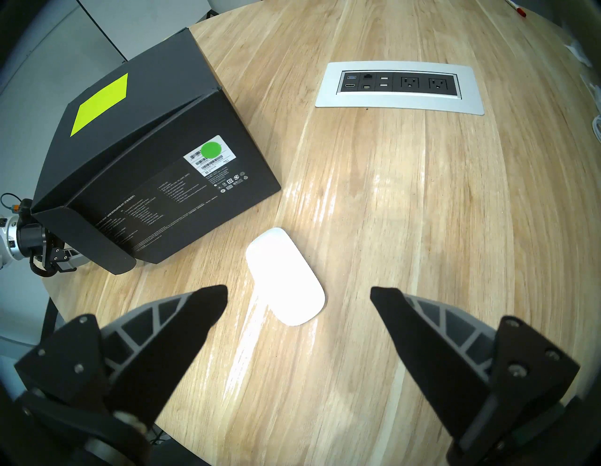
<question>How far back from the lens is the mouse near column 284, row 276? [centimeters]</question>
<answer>25.0 centimeters</answer>
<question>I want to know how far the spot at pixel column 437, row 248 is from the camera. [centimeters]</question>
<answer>22.5 centimeters</answer>
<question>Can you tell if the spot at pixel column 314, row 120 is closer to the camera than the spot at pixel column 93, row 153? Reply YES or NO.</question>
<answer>NO</answer>
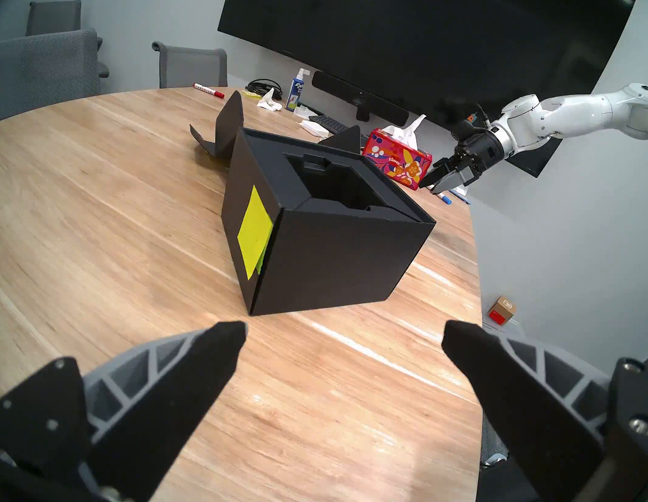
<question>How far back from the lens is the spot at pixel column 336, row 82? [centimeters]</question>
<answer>125.7 centimeters</answer>
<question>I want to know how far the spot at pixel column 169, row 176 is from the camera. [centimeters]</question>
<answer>53.7 centimeters</answer>
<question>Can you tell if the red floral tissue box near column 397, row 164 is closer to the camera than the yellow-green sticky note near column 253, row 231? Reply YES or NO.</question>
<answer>NO</answer>
